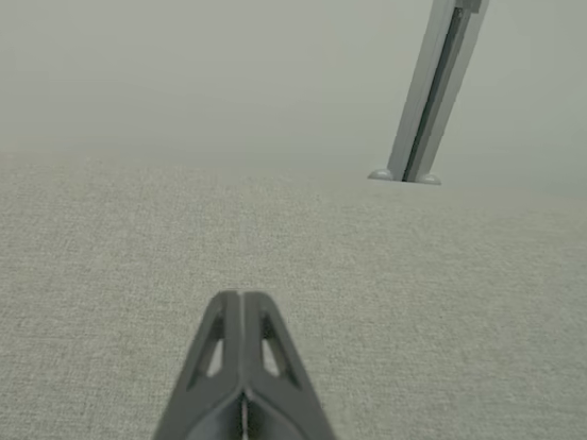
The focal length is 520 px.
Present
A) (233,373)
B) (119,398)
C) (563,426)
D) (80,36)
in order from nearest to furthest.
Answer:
1. (233,373)
2. (119,398)
3. (563,426)
4. (80,36)

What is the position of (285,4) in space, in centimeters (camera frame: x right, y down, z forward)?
(-1.1, -27.5, 69.6)

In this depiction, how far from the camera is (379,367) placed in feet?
0.818

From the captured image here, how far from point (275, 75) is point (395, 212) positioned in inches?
15.62

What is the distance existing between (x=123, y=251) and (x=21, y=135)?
550mm

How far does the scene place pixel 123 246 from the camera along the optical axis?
313mm

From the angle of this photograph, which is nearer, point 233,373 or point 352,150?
point 233,373

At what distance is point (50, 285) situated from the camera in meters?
0.271

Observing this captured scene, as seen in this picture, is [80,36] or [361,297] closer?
[361,297]

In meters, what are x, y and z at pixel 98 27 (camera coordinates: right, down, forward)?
(-0.256, -0.252, 0.687)

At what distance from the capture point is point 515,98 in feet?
2.556

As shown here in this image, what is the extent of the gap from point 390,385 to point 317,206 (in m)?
0.185

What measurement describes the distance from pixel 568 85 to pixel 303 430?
0.832 m

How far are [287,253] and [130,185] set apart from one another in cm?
14.8

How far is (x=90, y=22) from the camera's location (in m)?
0.683

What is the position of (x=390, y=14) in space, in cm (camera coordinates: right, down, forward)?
(12.5, -26.6, 71.3)

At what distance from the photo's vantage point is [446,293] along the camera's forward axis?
31.0 cm

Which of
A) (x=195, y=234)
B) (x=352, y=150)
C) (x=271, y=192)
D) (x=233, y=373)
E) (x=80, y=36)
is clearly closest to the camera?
(x=233, y=373)

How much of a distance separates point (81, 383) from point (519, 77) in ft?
2.400

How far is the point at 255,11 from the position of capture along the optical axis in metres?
0.696

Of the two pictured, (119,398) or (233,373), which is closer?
(233,373)

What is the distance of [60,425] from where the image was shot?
0.647 ft

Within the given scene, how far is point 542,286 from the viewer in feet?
1.094
